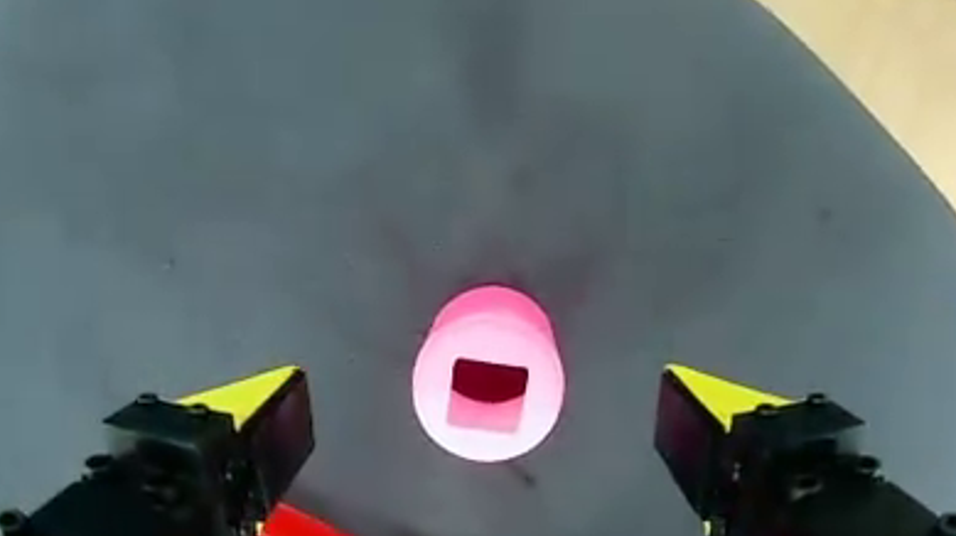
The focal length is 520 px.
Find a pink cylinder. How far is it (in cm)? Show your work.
Location: (487, 377)
Endpoints: (416, 373), (561, 373)
Apparent span = 561 - 416 = 145 px
Physical span ≈ 3.2 cm
Depth = focal length * physical span / apparent span = 520 * 3.2 / 145 = 11.5 cm
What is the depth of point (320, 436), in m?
0.158
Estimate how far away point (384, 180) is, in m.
0.165
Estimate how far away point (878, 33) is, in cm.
89.4
